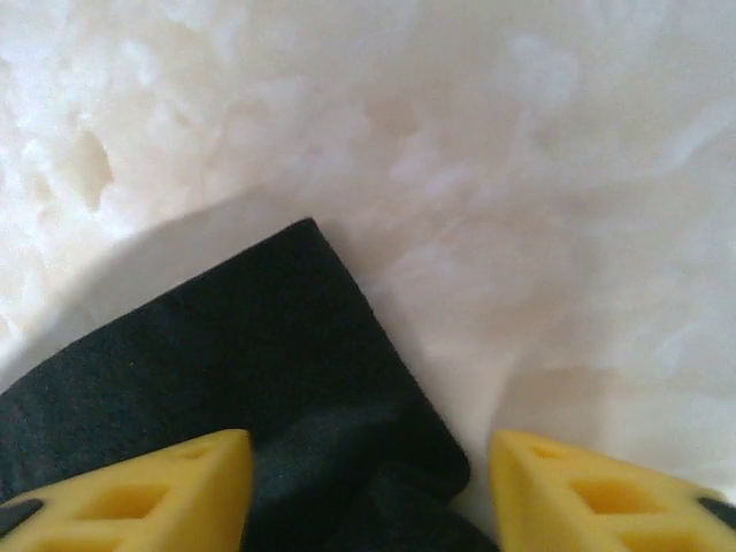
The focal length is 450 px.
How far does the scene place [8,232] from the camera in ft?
0.403

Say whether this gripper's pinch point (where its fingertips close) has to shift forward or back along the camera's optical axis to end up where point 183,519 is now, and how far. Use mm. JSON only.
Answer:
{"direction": "back", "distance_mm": 33}

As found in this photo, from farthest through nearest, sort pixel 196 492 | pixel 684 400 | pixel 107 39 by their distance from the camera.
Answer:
1. pixel 107 39
2. pixel 684 400
3. pixel 196 492

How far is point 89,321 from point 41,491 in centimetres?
6.2

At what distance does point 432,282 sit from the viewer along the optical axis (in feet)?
0.315

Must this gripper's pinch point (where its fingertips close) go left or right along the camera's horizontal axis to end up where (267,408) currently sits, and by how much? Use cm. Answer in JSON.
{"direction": "left", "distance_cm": 2.3}

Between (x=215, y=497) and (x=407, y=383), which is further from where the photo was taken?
(x=407, y=383)

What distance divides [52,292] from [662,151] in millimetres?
148

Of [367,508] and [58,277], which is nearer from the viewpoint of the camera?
[367,508]

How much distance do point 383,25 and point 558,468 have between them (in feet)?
0.295

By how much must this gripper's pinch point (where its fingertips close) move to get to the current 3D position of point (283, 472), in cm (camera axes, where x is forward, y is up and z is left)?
(0.7, -0.7, 2.0)

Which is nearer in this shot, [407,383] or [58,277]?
[407,383]

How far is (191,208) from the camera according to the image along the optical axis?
10.8 cm

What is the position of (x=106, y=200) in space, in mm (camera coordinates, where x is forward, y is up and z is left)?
(114, 20, 66)

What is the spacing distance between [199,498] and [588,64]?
100mm

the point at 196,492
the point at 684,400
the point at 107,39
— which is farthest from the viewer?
the point at 107,39

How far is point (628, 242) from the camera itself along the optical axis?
8.6 centimetres

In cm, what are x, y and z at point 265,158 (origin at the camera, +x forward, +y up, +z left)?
(10.2, 2.8, 2.3)

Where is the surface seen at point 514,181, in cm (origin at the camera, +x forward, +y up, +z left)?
(9.0, 2.0, -2.9)

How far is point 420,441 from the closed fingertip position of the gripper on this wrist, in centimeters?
1.1

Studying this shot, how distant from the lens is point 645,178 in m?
0.084

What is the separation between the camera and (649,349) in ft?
0.286

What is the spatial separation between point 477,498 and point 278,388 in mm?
50

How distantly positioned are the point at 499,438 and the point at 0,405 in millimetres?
129

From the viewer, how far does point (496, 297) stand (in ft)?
0.306

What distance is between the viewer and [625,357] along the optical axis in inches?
3.48

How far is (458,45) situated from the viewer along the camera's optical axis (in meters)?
0.090
